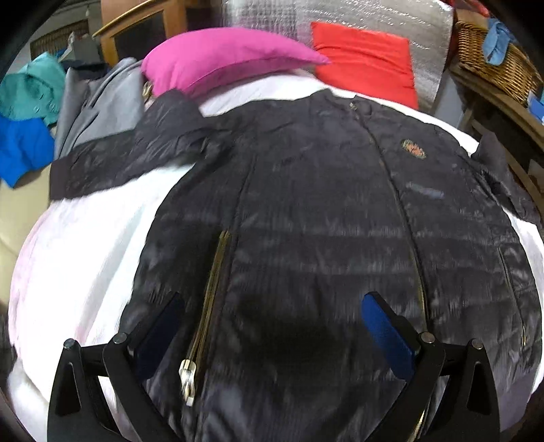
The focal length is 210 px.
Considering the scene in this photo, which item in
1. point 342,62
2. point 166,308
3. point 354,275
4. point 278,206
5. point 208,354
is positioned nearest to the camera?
point 166,308

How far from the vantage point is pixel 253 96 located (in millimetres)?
429

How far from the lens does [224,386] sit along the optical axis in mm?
101

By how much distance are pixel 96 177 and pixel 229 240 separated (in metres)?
0.299

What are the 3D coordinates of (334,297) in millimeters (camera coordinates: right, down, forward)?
(44, 45, 135)

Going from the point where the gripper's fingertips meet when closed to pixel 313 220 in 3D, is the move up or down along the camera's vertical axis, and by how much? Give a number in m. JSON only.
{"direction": "up", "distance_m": 0.045}

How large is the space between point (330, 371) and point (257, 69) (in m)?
0.496

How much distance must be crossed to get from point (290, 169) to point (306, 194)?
0.139 ft

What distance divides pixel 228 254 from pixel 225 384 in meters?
0.095

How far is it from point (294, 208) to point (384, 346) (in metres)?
0.136

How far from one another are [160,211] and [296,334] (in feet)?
0.516

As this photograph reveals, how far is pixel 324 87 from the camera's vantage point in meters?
0.473

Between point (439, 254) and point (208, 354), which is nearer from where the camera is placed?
point (208, 354)

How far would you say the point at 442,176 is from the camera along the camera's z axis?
0.705 feet

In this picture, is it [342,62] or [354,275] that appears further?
[342,62]

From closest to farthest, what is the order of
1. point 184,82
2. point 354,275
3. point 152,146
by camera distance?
point 354,275
point 152,146
point 184,82

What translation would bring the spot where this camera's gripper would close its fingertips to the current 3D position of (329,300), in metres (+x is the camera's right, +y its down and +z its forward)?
(0.040, 0.012, 0.004)

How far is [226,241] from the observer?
164 millimetres

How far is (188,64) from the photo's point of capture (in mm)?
297

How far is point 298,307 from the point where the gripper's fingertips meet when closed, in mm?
24

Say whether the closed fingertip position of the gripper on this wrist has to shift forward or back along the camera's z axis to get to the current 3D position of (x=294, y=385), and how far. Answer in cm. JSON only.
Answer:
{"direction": "back", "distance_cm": 2.9}

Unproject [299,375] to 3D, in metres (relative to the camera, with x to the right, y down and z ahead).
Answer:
(0.017, 0.088, 0.105)

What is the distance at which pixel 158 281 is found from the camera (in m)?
0.138

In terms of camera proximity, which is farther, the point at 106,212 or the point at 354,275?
the point at 106,212

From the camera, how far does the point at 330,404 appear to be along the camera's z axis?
3.62 inches

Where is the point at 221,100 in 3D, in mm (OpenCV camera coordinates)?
(-121, -321, 424)

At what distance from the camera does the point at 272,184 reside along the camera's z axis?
20.4 centimetres
